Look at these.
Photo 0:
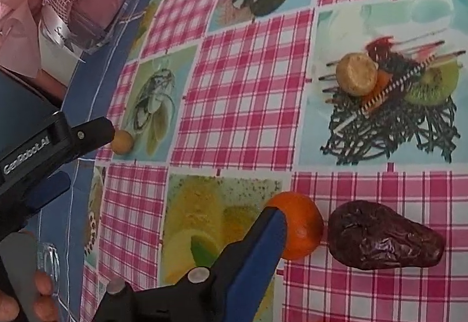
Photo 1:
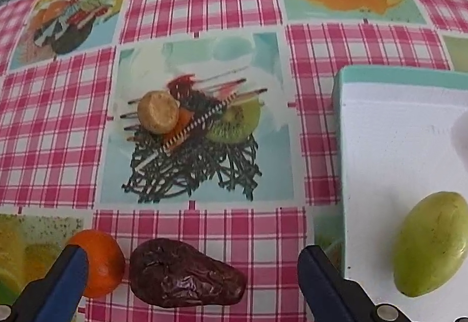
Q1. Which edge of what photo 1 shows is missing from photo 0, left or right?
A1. Right

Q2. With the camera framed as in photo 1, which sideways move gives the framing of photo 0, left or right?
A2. Left

